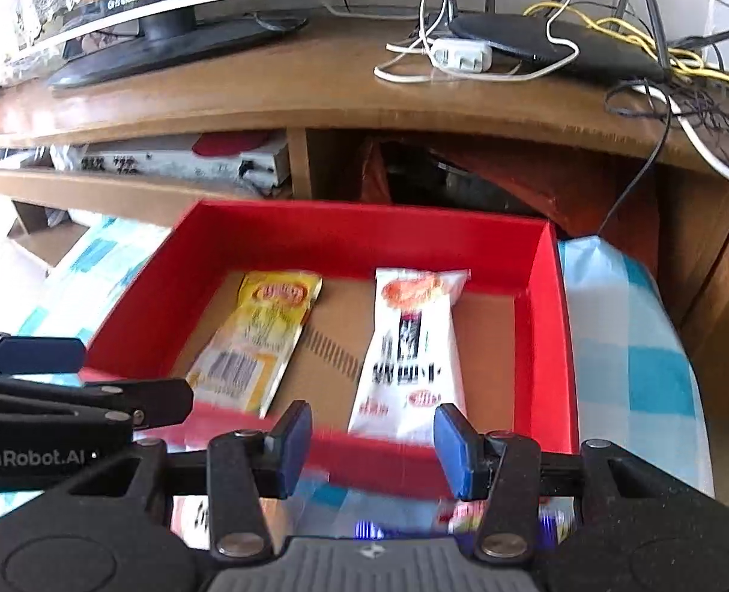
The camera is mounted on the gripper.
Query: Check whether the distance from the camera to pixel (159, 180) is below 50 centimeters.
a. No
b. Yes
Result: b
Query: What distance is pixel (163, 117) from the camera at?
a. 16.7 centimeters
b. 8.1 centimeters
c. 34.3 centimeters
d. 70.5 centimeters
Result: c
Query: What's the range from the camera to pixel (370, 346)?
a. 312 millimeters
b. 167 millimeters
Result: a
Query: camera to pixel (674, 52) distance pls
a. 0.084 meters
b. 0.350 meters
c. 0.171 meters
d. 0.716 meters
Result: b
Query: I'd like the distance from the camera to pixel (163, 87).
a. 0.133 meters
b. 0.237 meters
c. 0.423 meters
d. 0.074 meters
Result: c
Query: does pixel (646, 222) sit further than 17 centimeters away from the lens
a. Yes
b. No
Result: a
